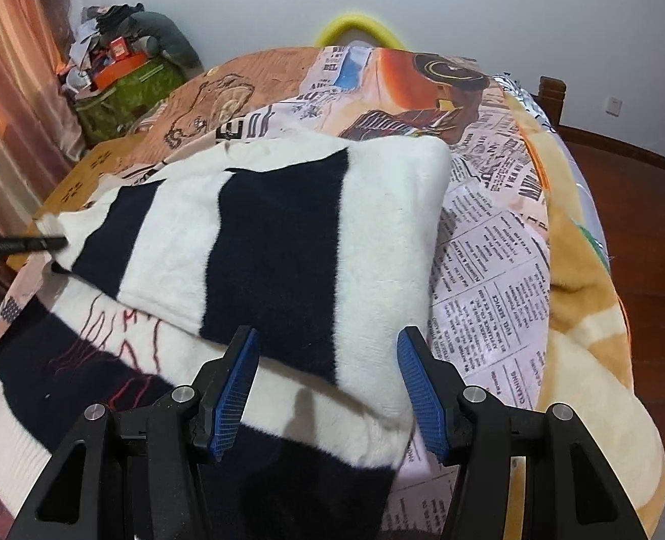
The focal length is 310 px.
### So how far away from us is the yellow blanket in this picture? Round it.
The camera is 16 centimetres from the yellow blanket.

### Point <344, 512> is how far from the camera? Round it.
I'd estimate 12 centimetres.

### Tell me how far into the scene point <156, 272> sits, measured from the camera. Round it.
The depth is 21 centimetres.

